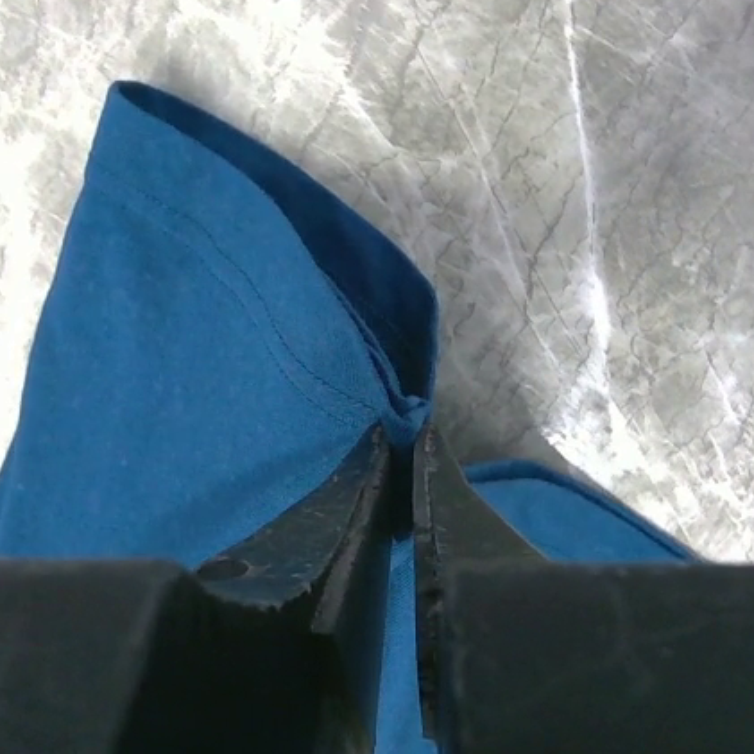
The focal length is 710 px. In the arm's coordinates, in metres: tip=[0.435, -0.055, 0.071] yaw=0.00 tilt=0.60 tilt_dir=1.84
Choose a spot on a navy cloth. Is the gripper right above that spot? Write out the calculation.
Navy cloth: pixel (230, 325)
Going straight down, the gripper lands at: (424, 406)
Gap right in the image ≈ -0.055 m
Gap up in the image ≈ 0.015 m
Image right, in the arm's axes = (cos(yaw), sin(yaw)) = (cos(0.00), sin(0.00)) = (1.000, 0.000)
Image up, in the arm's axes = (-sin(yaw), cos(yaw)) = (0.000, 1.000)
Move = gap right * image right + gap up * image up = -0.055 * (1.000, 0.000) + 0.015 * (0.000, 1.000) = (-0.055, 0.015) m
Target = tip + move = (0.435, -0.055) + (-0.055, 0.015) = (0.380, -0.040) m
Length of the move = sqrt((-0.055)^2 + 0.015^2) = 0.057 m
Lined up (within 0.02 m)? 0.057 >= 0.02, so no
